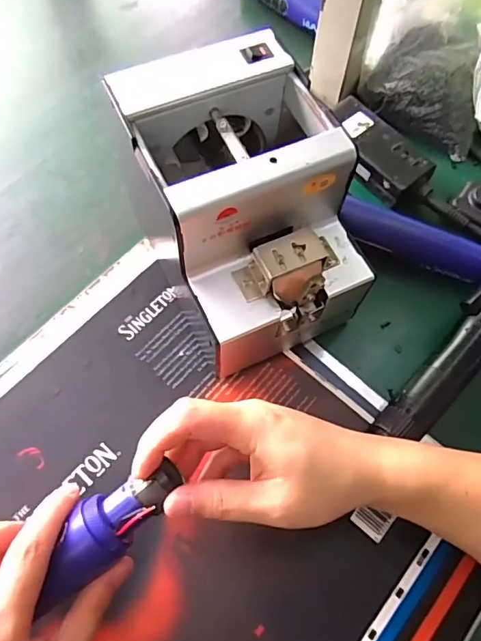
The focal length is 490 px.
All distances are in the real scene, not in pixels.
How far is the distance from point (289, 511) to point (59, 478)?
0.18 metres

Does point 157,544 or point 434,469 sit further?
point 157,544

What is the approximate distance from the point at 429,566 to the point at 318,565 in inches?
3.06

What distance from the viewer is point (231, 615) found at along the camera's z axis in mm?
321

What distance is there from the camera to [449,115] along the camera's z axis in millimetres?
488

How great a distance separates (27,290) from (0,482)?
165 mm

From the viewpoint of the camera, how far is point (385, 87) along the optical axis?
485mm

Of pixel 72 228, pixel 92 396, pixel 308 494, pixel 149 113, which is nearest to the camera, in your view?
pixel 308 494

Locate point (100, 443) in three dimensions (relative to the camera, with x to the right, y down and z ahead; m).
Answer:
(-0.106, 0.093, 0.366)

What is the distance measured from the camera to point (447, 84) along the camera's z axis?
1.591 ft

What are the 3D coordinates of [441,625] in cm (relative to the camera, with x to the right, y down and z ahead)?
(13.5, 20.5, 31.9)

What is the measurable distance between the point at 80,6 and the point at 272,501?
67.8 centimetres

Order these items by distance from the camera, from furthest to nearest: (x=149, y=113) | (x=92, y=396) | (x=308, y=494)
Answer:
(x=92, y=396) > (x=149, y=113) > (x=308, y=494)

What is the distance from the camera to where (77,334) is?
405 millimetres

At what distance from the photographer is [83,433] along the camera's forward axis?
369 millimetres

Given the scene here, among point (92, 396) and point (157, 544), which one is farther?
point (92, 396)

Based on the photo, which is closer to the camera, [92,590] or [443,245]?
[92,590]

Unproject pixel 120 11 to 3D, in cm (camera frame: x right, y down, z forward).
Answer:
(-14.5, -37.3, 59.8)

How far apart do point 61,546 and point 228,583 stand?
0.402ft

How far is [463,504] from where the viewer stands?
0.955ft

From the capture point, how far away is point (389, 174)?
0.45 metres

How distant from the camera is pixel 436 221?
18.51 inches

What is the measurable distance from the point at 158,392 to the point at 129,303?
0.08 metres
